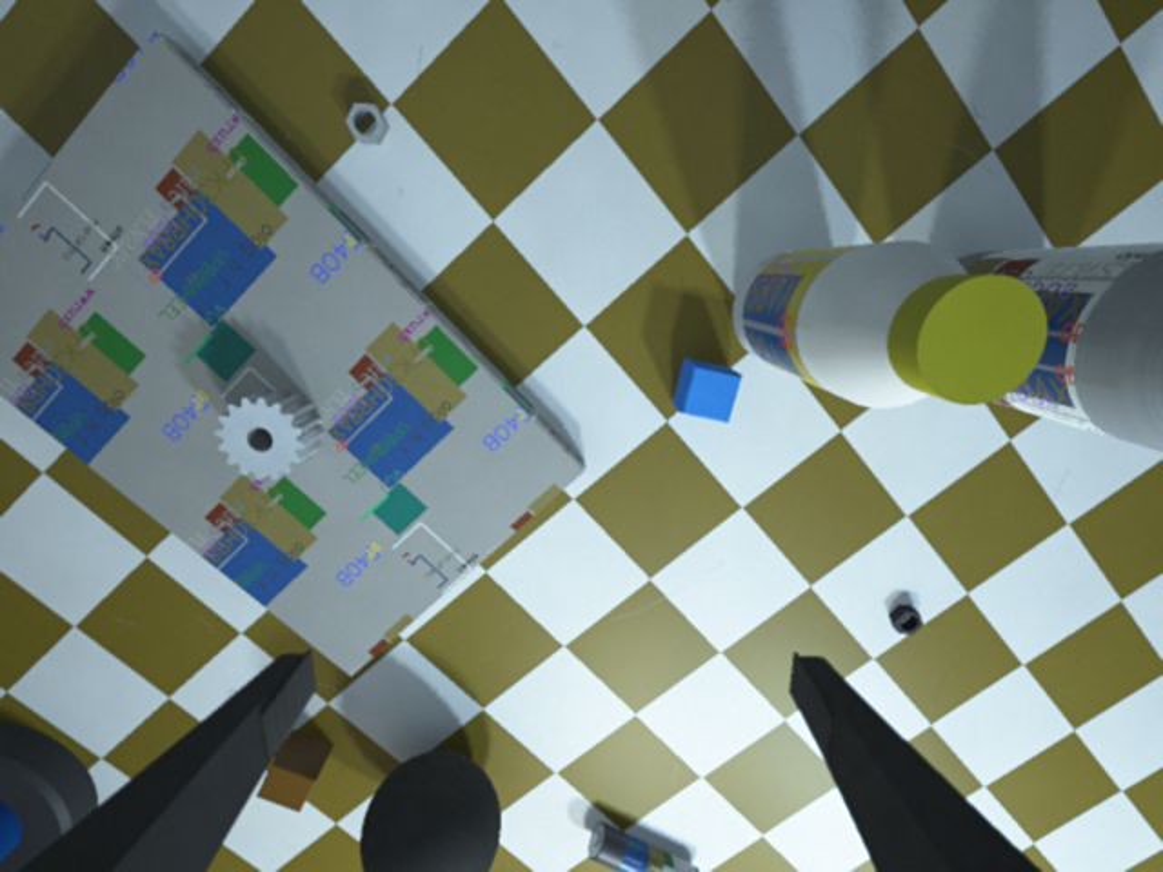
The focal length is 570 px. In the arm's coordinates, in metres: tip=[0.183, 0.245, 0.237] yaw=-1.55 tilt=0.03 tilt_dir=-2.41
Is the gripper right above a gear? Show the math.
Gear: at (284, 426)
Spot straight below the gripper: (562, 412)
Gap right in the picture ≈ -0.108 m
Gap up in the picture ≈ 0.003 m
Picture right, in the arm's axes = (cos(yaw), sin(yaw)) = (cos(-1.55), sin(-1.55)) = (0.021, -1.000)
Picture up, in the arm's axes = (-sin(yaw), cos(yaw)) = (1.000, 0.021)
Move = gap right × picture right + gap up × picture up = -0.108 × (0.021, -1.000) + 0.003 × (1.000, 0.021) = (0.001, 0.108) m
Goal = tip + move = (0.183, 0.245) + (0.001, 0.108) = (0.184, 0.353) m
Distance to move = √(0.001² + 0.108²) = 0.108 m
Lined up (within 0.02 m)? 0.108 ≥ 0.02, so no
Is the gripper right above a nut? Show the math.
Nut: at (358, 115)
Spot straight below the gripper: (562, 412)
Gap right in the picture ≈ -0.078 m
Gap up in the picture ≈ 0.120 m
Picture right, in the arm's axes = (cos(yaw), sin(yaw)) = (cos(-1.55), sin(-1.55)) = (0.021, -1.000)
Picture up, in the arm's axes = (-sin(yaw), cos(yaw)) = (1.000, 0.021)
Move = gap right × picture right + gap up × picture up = -0.078 × (0.021, -1.000) + 0.120 × (1.000, 0.021) = (0.118, 0.081) m
Goal = tip + move = (0.183, 0.245) + (0.118, 0.081) = (0.301, 0.326) m
Distance to move = √(0.118² + 0.081²) = 0.143 m
Lined up (within 0.02 m)? 0.143 ≥ 0.02, so no
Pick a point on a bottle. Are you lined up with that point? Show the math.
Bottle: at (891, 324)
Spot straight below the gripper: (562, 412)
Gap right in the picture ≈ 0.084 m
Gap up in the picture ≈ 0.048 m
Picture right, in the arm's axes = (cos(yaw), sin(yaw)) = (cos(-1.55), sin(-1.55)) = (0.021, -1.000)
Picture up, in the arm's axes = (-sin(yaw), cos(yaw)) = (1.000, 0.021)
Move = gap right × picture right + gap up × picture up = 0.084 × (0.021, -1.000) + 0.048 × (1.000, 0.021) = (0.050, -0.083) m
Goal = tip + move = (0.183, 0.245) + (0.050, -0.083) = (0.233, 0.162) m
Distance to move = √(0.050² + (-0.083)²) = 0.097 m
Lined up (within 0.02 m)? 0.097 ≥ 0.02, so no
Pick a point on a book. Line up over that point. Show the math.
Book: at (229, 304)
Spot straight below the gripper: (562, 412)
Gap right in the picture ≈ -0.132 m
Gap up in the picture ≈ 0.049 m
Picture right, in the arm's axes = (cos(yaw), sin(yaw)) = (cos(-1.55), sin(-1.55)) = (0.021, -1.000)
Picture up, in the arm's axes = (-sin(yaw), cos(yaw)) = (1.000, 0.021)
Move = gap right × picture right + gap up × picture up = -0.132 × (0.021, -1.000) + 0.049 × (1.000, 0.021) = (0.046, 0.133) m
Goal = tip + move = (0.183, 0.245) + (0.046, 0.133) = (0.229, 0.378) m
Distance to move = √(0.046² + 0.133²) = 0.141 m
Lined up before moving (within 0.02 m)? 0.141 ≥ 0.02, so no
